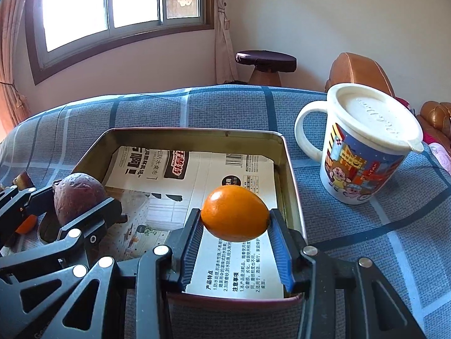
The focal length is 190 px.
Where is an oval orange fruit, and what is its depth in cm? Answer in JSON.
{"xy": [234, 214], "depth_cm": 10.3}
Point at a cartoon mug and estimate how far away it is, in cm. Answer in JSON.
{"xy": [371, 133], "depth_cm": 10.9}
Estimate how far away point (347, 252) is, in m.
0.135
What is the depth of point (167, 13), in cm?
128.2
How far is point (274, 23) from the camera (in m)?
1.739
